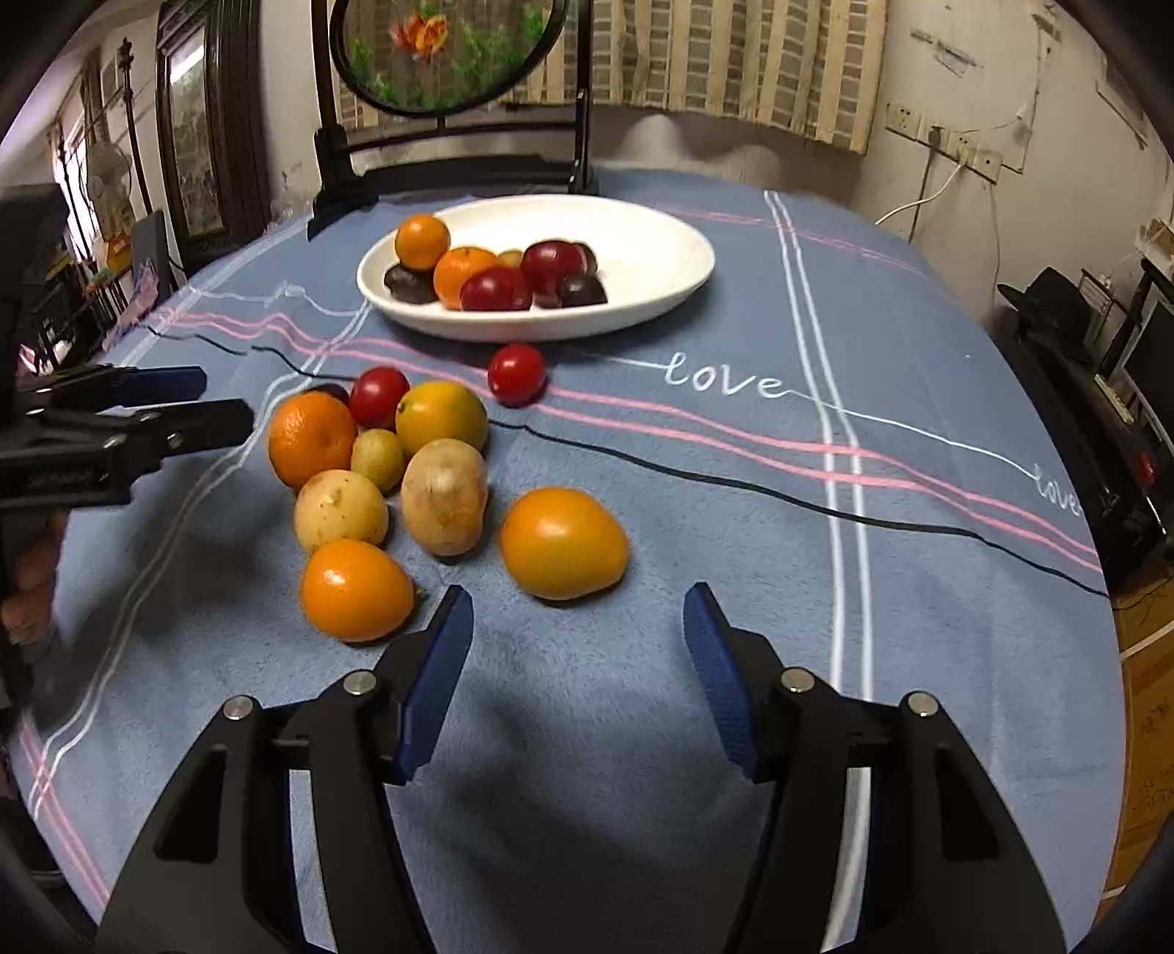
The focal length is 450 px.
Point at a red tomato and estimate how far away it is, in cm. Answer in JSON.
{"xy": [515, 369], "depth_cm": 21.1}
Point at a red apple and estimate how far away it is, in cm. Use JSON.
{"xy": [495, 289], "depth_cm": 22.9}
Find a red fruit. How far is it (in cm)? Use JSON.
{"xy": [376, 392], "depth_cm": 19.8}
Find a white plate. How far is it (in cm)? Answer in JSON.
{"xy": [654, 260], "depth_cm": 31.8}
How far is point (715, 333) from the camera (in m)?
0.258
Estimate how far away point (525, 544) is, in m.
0.138
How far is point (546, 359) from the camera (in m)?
0.243
